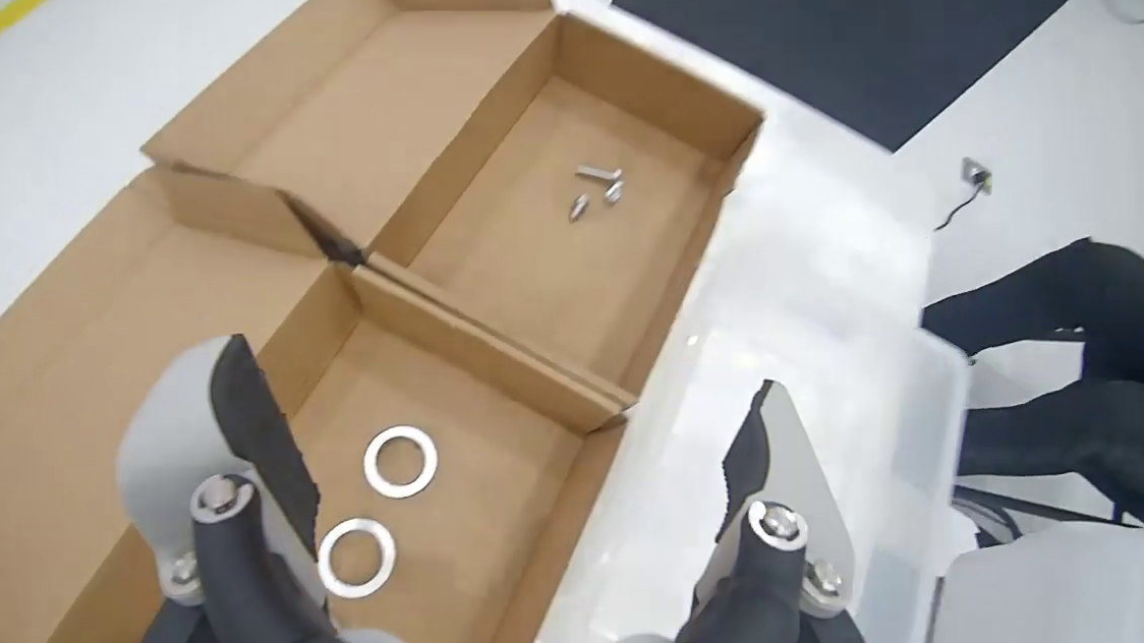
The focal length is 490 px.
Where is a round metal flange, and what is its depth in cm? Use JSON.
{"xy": [368, 525], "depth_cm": 32.8}
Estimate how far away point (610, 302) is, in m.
0.420
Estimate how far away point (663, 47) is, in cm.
53.1
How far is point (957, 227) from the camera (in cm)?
151.7
